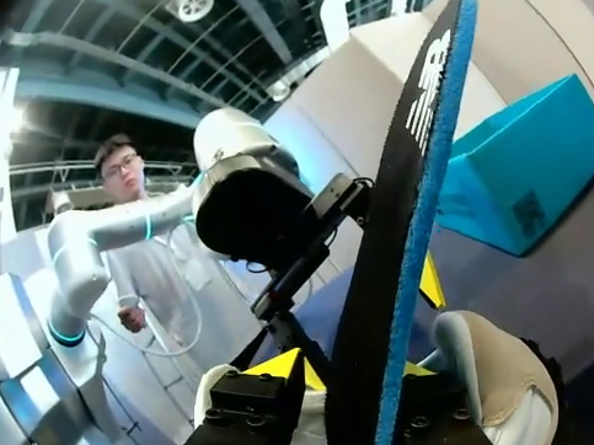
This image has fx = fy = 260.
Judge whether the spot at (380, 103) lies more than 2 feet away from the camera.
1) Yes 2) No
1) Yes
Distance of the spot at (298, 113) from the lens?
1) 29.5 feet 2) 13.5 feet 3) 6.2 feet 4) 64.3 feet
3) 6.2 feet
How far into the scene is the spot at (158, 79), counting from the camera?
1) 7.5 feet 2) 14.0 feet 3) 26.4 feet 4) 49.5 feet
2) 14.0 feet
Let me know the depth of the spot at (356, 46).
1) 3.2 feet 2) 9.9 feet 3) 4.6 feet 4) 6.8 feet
3) 4.6 feet
